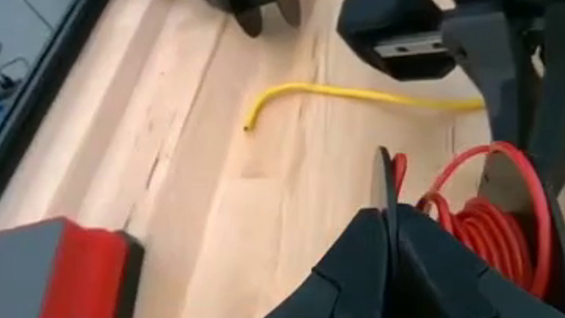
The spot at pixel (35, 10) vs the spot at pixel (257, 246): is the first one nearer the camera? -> No
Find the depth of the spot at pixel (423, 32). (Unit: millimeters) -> Approx. 230 mm
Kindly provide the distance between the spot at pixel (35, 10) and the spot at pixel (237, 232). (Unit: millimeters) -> Approx. 2227 mm
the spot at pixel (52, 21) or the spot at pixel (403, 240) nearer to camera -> The spot at pixel (403, 240)
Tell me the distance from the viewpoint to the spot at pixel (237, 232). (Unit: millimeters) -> Approx. 296 mm
